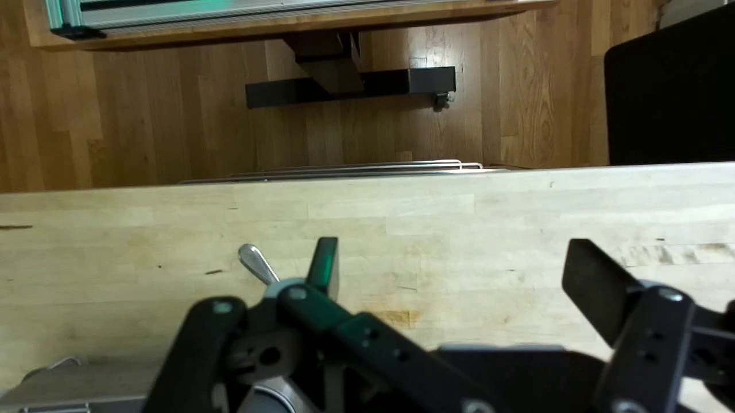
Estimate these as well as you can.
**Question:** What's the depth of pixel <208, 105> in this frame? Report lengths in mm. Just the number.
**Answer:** 1387

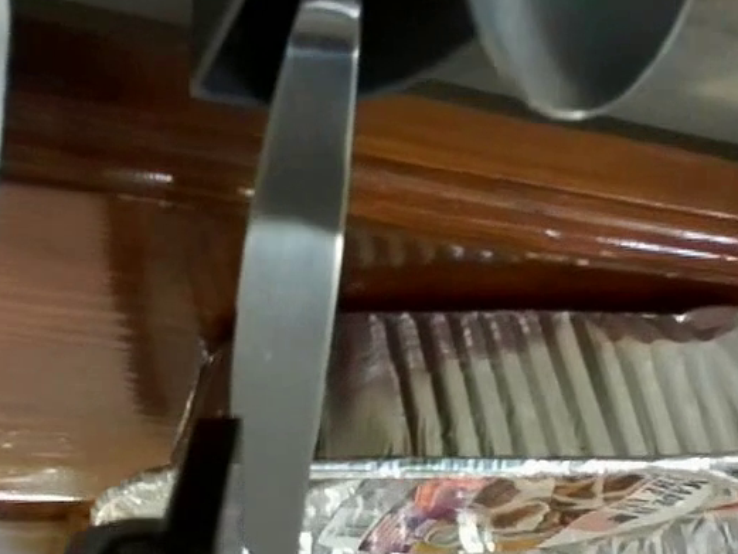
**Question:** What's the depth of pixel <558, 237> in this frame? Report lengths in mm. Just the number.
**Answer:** 305

